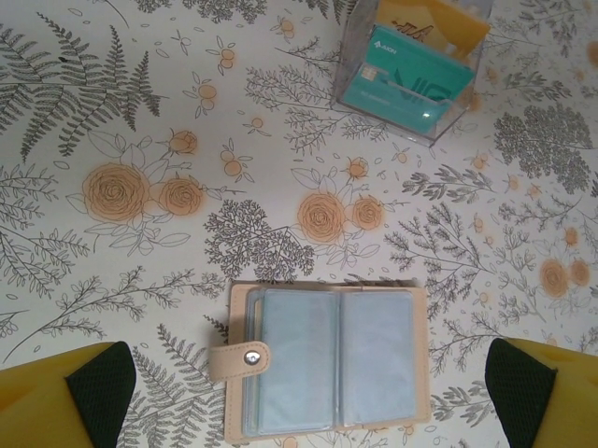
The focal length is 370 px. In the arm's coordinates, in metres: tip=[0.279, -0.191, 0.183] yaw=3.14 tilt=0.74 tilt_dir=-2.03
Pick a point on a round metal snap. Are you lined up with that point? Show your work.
Round metal snap: at (252, 357)
Going straight down, the gripper lands at: (216, 321)
Offset right in the image ≈ 0.020 m
Offset up in the image ≈ -0.021 m
Image right, in the arm's axes = (cos(yaw), sin(yaw)) = (cos(3.14), sin(3.14)) = (-1.000, 0.002)
Image up, in the arm's axes = (-sin(yaw), cos(yaw)) = (-0.002, -1.000)
Move = offset right × image right + offset up × image up = 0.020 × (-1.000, 0.002) + (-0.021) × (-0.002, -1.000) = (-0.020, 0.021) m
Goal = tip + move = (0.279, -0.191) + (-0.020, 0.021) = (0.259, -0.170) m
Distance to move = √((-0.020)² + 0.021²) = 0.029 m
Lined up (within 0.02 m)? 0.029 ≥ 0.02, so no
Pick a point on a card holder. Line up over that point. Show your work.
Card holder: at (337, 355)
Going straight down, the gripper lands at: (216, 321)
Offset right in the image ≈ 0.087 m
Offset up in the image ≈ -0.027 m
Image right, in the arm's axes = (cos(yaw), sin(yaw)) = (cos(3.14), sin(3.14)) = (-1.000, 0.002)
Image up, in the arm's axes = (-sin(yaw), cos(yaw)) = (-0.002, -1.000)
Move = offset right × image right + offset up × image up = 0.087 × (-1.000, 0.002) + (-0.027) × (-0.002, -1.000) = (-0.087, 0.027) m
Goal = tip + move = (0.279, -0.191) + (-0.087, 0.027) = (0.192, -0.164) m
Distance to move = √((-0.087)² + 0.027²) = 0.091 m
Already lined up (within 0.02 m)? 0.091 ≥ 0.02, so no
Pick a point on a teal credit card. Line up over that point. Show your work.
Teal credit card: at (407, 83)
Going straight down, the gripper lands at: (216, 321)
Offset right in the image ≈ 0.143 m
Offset up in the image ≈ 0.185 m
Image right, in the arm's axes = (cos(yaw), sin(yaw)) = (cos(3.14), sin(3.14)) = (-1.000, 0.002)
Image up, in the arm's axes = (-sin(yaw), cos(yaw)) = (-0.002, -1.000)
Move = offset right × image right + offset up × image up = 0.143 × (-1.000, 0.002) + 0.185 × (-0.002, -1.000) = (-0.143, -0.185) m
Goal = tip + move = (0.279, -0.191) + (-0.143, -0.185) = (0.136, -0.376) m
Distance to move = √((-0.143)² + (-0.185)²) = 0.234 m
Already lined up (within 0.02 m)? 0.234 ≥ 0.02, so no
